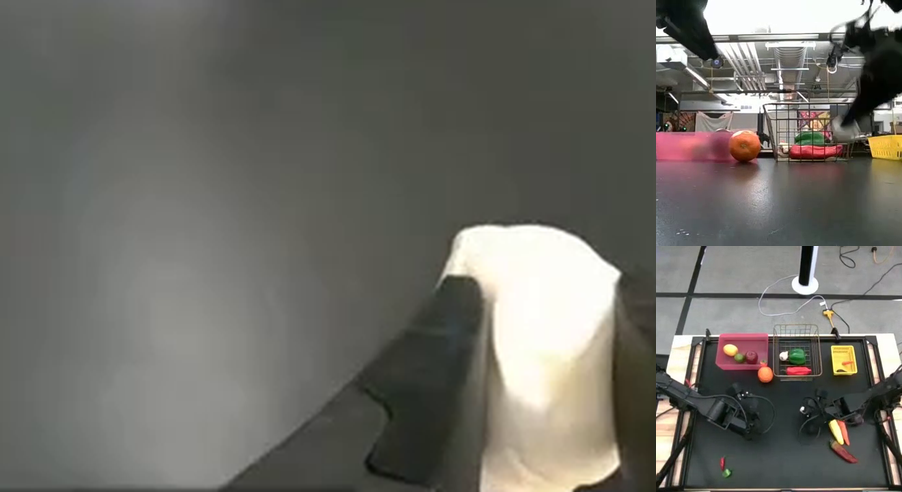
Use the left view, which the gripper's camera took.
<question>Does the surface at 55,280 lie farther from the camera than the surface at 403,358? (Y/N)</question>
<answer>Y</answer>
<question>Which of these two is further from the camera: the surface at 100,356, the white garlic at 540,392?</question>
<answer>The surface at 100,356 is more distant.</answer>
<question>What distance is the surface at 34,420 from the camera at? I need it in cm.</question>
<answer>The depth is 16.7 cm.</answer>
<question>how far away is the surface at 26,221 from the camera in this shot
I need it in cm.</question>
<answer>It's about 17.8 cm away.</answer>
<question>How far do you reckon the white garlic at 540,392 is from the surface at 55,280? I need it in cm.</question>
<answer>Best guess: 10.8 cm.</answer>
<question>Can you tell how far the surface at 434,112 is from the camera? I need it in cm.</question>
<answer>About 18.5 cm.</answer>
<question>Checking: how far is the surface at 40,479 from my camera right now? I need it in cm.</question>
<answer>I'd estimate 16.3 cm.</answer>
